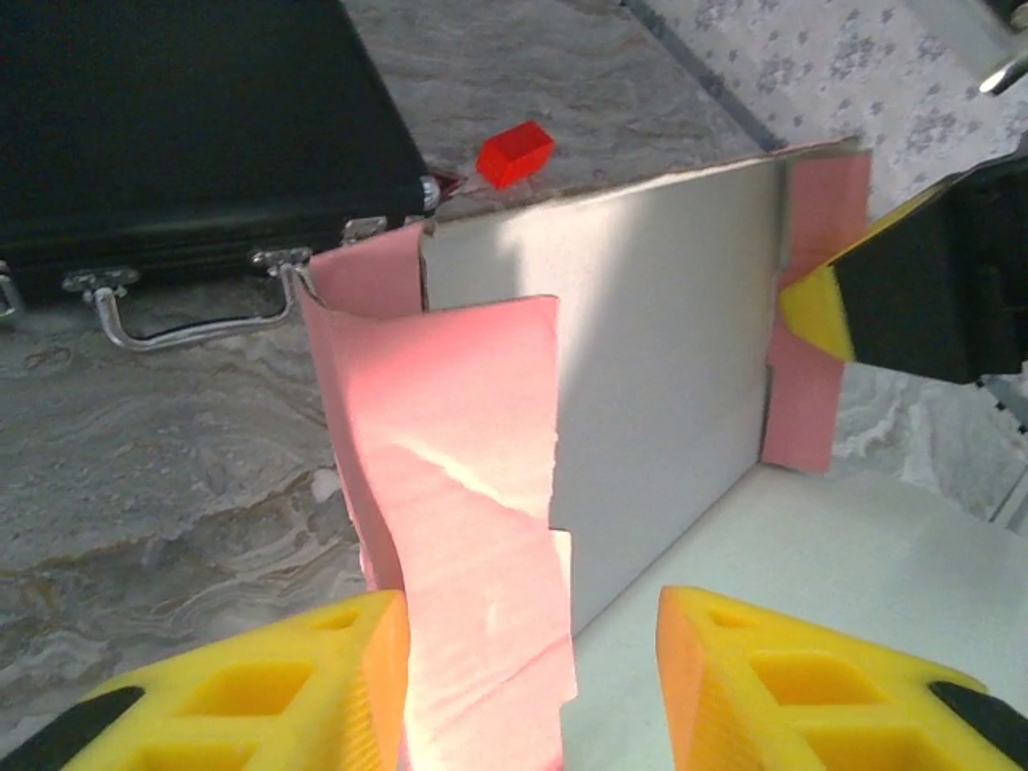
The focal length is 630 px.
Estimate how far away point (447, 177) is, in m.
0.495
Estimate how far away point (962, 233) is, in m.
0.183
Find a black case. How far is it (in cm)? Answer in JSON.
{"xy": [183, 137], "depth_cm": 35.2}
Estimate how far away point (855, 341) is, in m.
0.213
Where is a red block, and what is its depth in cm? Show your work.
Location: (516, 153)
Edge pixels: (480, 171), (549, 137)
Span in pixels = sqrt((549 - 480)**2 + (171 - 137)**2) = 77 px
Real span ~ 6.6 cm
Depth = focal length * real span / span in pixels = 630 * 6.6 / 77 = 54.0 cm
